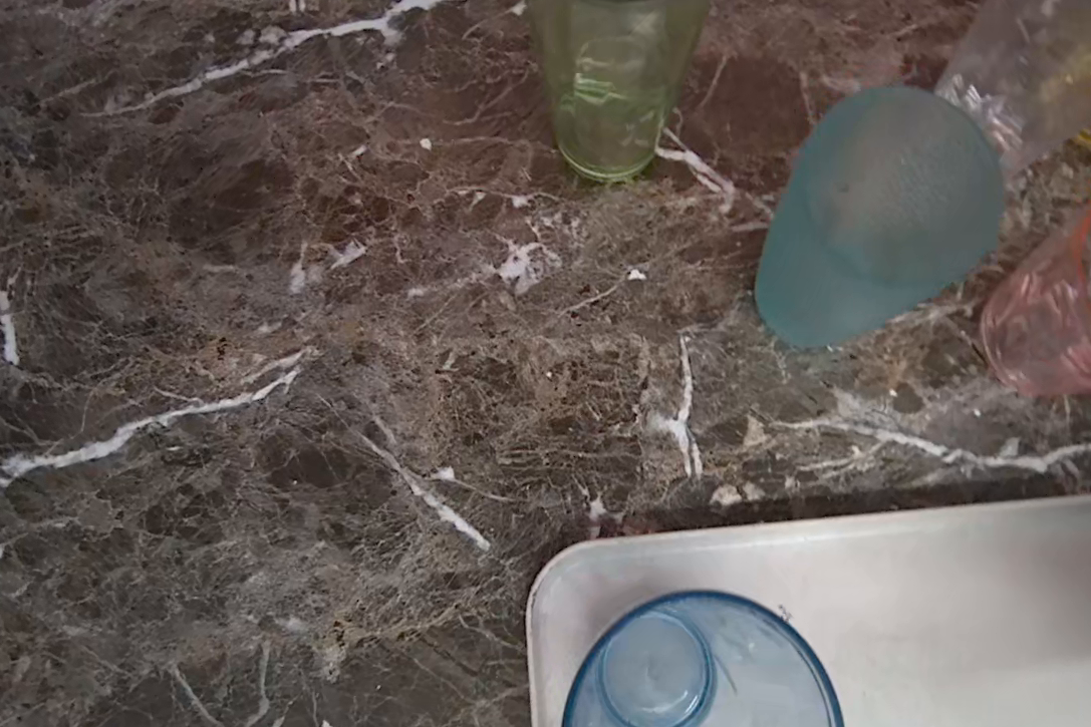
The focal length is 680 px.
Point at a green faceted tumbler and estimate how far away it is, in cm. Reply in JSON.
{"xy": [604, 42], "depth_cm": 26.6}
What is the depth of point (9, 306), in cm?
35.4
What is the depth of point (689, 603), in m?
0.20
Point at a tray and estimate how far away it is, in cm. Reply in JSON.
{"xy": [1020, 632], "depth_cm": 34.4}
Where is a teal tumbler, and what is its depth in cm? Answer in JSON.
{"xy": [885, 227], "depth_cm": 25.7}
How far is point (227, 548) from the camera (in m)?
0.34
